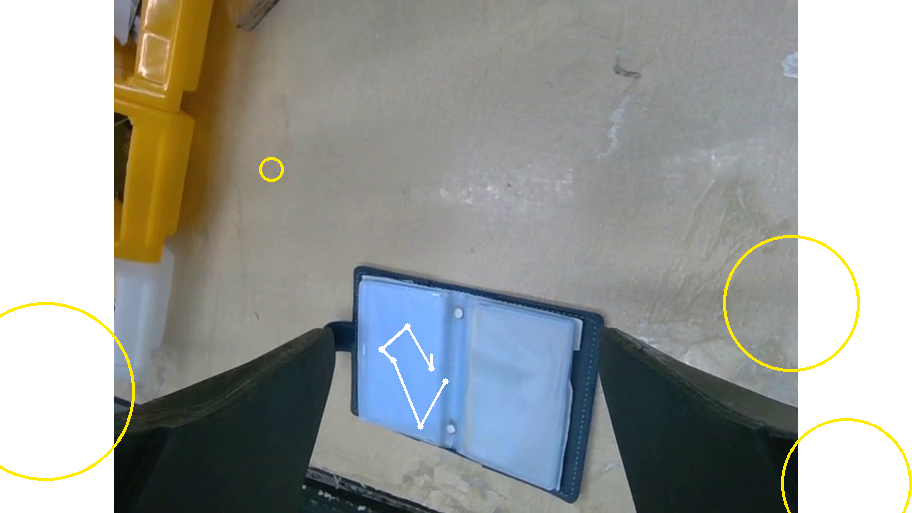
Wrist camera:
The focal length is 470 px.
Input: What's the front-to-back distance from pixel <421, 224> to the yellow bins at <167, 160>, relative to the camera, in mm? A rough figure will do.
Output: 57 mm.
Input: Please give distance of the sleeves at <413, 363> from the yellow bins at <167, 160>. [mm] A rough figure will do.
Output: 228 mm.
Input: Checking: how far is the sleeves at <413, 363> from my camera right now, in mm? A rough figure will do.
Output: 277 mm.
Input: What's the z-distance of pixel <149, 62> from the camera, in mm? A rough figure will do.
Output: 301 mm.
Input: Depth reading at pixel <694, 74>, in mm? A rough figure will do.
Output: 194 mm.
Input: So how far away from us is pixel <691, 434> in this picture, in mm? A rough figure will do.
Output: 84 mm.
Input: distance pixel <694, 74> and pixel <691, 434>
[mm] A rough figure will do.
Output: 167 mm.
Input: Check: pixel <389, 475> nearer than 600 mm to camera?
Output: Yes.
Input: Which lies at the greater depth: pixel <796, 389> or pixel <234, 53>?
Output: Pixel <234, 53>.
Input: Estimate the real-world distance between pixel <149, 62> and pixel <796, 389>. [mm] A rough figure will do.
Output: 400 mm.
